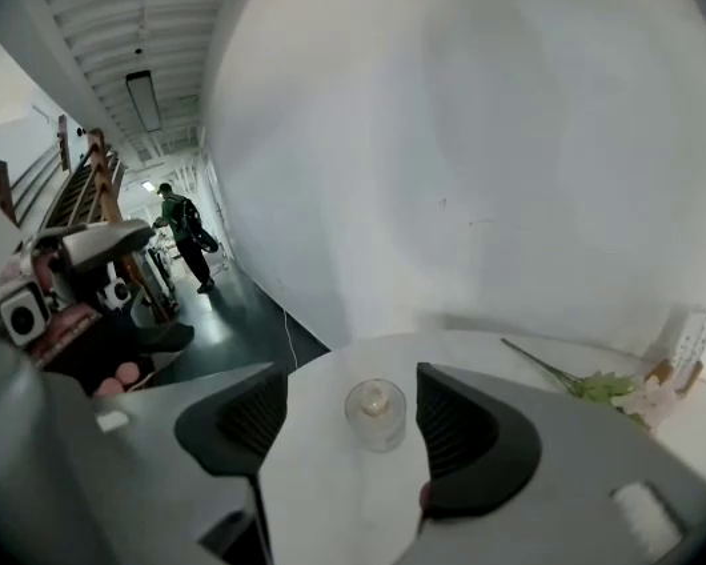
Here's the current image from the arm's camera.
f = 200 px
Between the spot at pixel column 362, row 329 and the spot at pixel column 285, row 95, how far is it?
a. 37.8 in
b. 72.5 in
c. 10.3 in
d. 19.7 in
a. 37.8 in
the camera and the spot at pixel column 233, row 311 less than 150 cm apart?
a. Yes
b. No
b. No
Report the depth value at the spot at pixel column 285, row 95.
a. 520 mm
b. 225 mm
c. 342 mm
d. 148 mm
a. 520 mm
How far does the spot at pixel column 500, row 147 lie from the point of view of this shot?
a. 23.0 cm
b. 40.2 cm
a. 23.0 cm
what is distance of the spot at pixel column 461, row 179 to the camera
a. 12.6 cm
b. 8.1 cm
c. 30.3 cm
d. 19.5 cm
c. 30.3 cm
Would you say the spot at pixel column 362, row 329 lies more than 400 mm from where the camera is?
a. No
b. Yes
b. Yes
